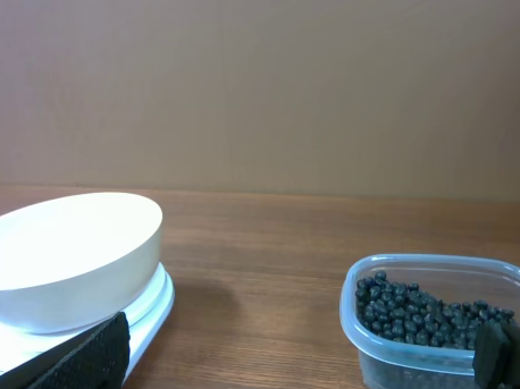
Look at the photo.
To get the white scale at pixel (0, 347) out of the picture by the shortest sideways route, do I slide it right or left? left
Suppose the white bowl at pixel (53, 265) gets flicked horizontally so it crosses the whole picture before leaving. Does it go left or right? right
